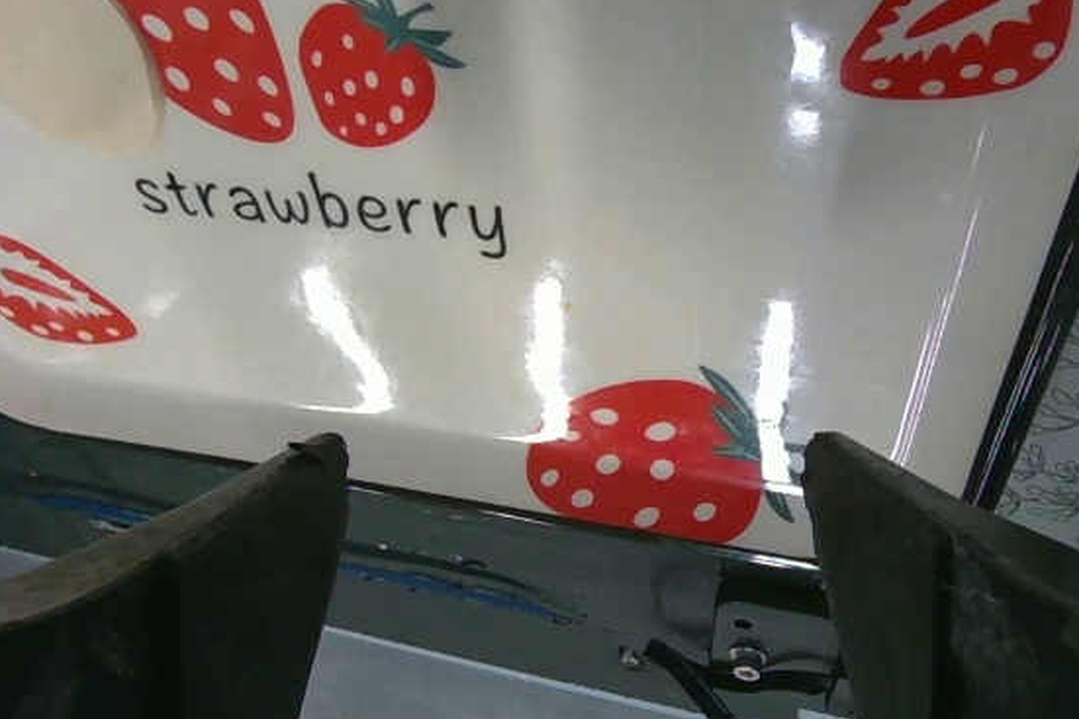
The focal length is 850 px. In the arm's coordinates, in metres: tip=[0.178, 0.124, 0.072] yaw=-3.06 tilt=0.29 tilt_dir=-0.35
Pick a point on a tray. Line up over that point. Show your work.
Tray: at (598, 222)
Going straight down, the gripper lands at: (653, 231)
Error right in the image ≈ -0.013 m
Error up in the image ≈ 0.000 m
Image right, in the arm's axes = (cos(yaw), sin(yaw)) = (cos(-3.06), sin(-3.06)) = (-0.997, -0.082)
Image up, in the arm's axes = (-sin(yaw), cos(yaw)) = (0.082, -0.997)
Move = error right * image right + error up * image up = -0.013 * (-0.997, -0.082) + 0.000 * (0.082, -0.997) = (0.013, 0.001) m
New position = tip + move = (0.178, 0.124) + (0.013, 0.001) = (0.191, 0.125) m
Length of the move = sqrt(0.013^2 + 0.001^2) = 0.013 m
Lined up before the move (within 0.02 m)? 0.013 < 0.02, so yes
